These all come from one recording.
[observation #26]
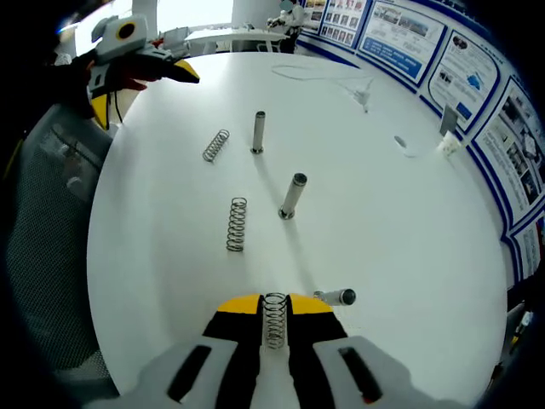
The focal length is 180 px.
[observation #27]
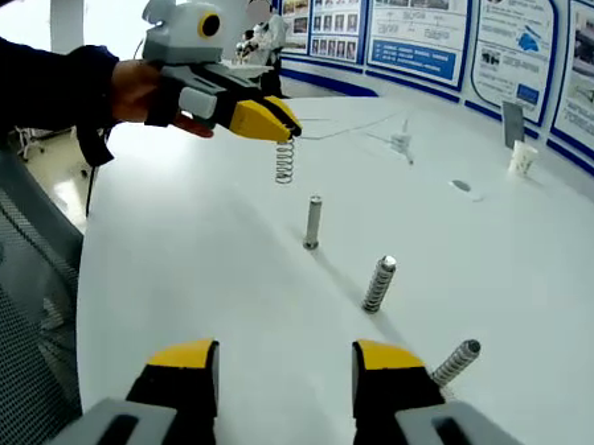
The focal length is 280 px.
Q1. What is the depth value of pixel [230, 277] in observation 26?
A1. Measured from the camera, pixel [230, 277] in observation 26 is 14.6 centimeters away.

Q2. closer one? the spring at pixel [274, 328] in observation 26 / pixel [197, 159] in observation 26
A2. Measured from the camera, the closer of the spring at pixel [274, 328] in observation 26 and pixel [197, 159] in observation 26 is the spring at pixel [274, 328] in observation 26.

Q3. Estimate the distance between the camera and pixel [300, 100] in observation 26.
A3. Pixel [300, 100] in observation 26 sits 31.8 centimeters from the camera.

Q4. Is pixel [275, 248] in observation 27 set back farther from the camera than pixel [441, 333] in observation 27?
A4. Yes.

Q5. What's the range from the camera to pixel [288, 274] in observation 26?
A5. From where the picture was taken, pixel [288, 274] in observation 26 is about 15.5 centimeters away.

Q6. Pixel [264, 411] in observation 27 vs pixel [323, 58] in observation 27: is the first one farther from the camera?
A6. No.

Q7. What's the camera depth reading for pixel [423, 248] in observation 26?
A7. Pixel [423, 248] in observation 26 has a depth from the camera of 19.0 centimeters.

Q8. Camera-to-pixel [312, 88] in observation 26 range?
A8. The distance between the camera and pixel [312, 88] in observation 26 comes out to 37.1 centimeters.

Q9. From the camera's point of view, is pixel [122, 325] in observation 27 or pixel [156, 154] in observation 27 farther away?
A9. Seen from the camera, of pixel [156, 154] in observation 27 and pixel [122, 325] in observation 27 the further one is pixel [156, 154] in observation 27.

